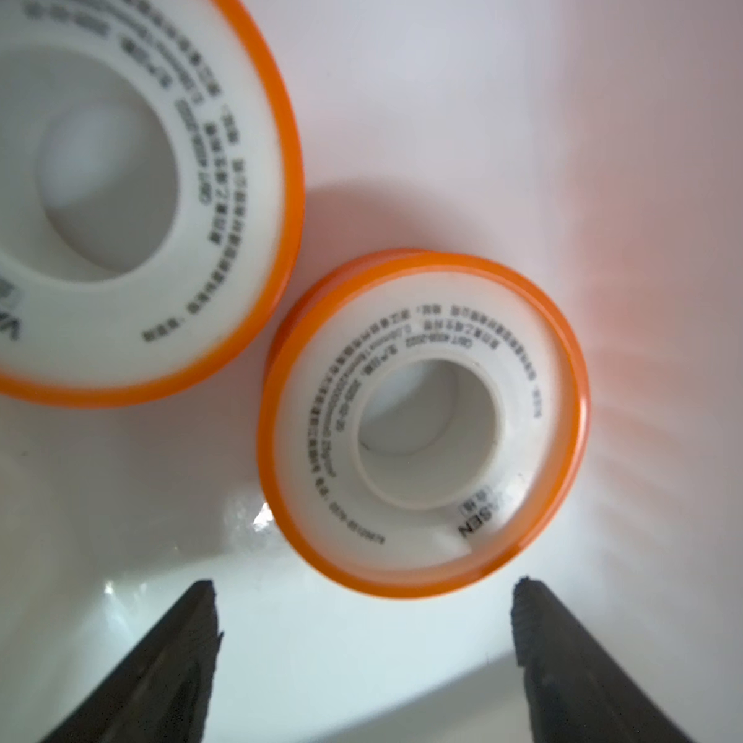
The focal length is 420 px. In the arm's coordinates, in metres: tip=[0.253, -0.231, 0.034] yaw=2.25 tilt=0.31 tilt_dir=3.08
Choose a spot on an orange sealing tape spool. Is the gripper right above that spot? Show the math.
Orange sealing tape spool: pixel (479, 373)
Spot straight below the gripper: (363, 539)
Gap right in the image ~ 0.019 m
Gap up in the image ~ 0.051 m
Image right, in the arm's axes = (cos(yaw), sin(yaw)) = (cos(2.25), sin(2.25)) = (-0.628, 0.778)
Image up, in the arm's axes = (-sin(yaw), cos(yaw)) = (-0.778, -0.628)
Move = gap right * image right + gap up * image up = 0.019 * (-0.628, 0.778) + 0.051 * (-0.778, -0.628) = (-0.052, -0.017) m
Target = tip + move = (0.253, -0.231) + (-0.052, -0.017) = (0.201, -0.248) m
Distance to move = sqrt((-0.052)**2 + (-0.017)**2) = 0.055 m
Lined up (within 0.02 m)? 0.055 >= 0.02, so no
